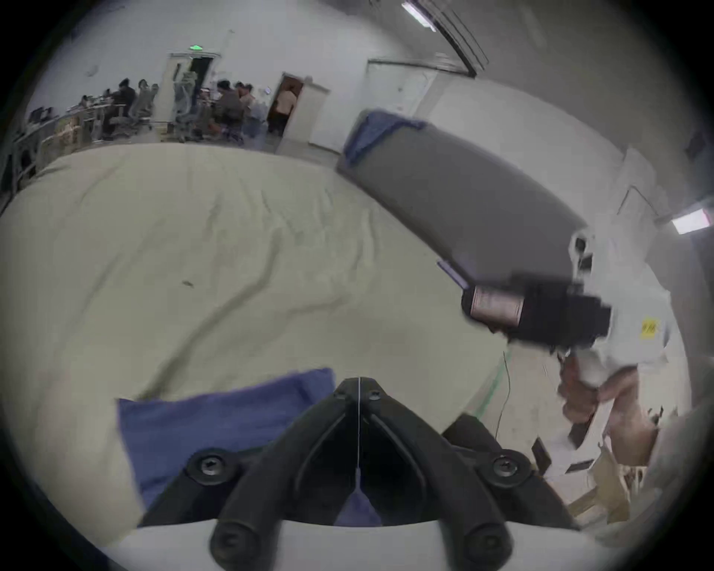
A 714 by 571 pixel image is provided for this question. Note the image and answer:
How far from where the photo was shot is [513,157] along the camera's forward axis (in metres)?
4.161

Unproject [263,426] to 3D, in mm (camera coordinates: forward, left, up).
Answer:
(179, 100, -150)

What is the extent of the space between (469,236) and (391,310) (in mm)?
542

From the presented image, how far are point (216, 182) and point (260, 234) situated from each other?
325 millimetres

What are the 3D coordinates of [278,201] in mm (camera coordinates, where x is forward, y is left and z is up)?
(598, 245, 265)

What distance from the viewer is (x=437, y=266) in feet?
2.552

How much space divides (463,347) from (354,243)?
0.404m

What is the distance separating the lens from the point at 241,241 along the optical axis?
1.271 ft

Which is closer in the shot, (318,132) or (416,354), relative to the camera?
(416,354)

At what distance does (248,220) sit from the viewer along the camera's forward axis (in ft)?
1.479

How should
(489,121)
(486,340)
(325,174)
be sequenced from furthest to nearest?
(489,121)
(325,174)
(486,340)

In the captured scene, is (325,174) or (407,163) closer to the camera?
(407,163)

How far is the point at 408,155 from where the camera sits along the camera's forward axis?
0.898m

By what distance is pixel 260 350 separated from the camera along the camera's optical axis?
0.825 ft

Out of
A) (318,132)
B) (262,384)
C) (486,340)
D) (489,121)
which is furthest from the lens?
(318,132)

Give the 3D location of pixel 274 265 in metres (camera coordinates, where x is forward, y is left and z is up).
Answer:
(0.383, 0.158, 0.040)

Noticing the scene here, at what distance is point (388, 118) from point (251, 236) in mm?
1060

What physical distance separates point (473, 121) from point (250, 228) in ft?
25.052

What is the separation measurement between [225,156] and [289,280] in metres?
0.846

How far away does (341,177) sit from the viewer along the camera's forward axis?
49.78 inches

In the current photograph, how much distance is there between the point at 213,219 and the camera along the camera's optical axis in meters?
0.392

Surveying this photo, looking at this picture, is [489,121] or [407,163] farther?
[489,121]

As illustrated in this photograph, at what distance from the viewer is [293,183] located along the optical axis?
0.774m
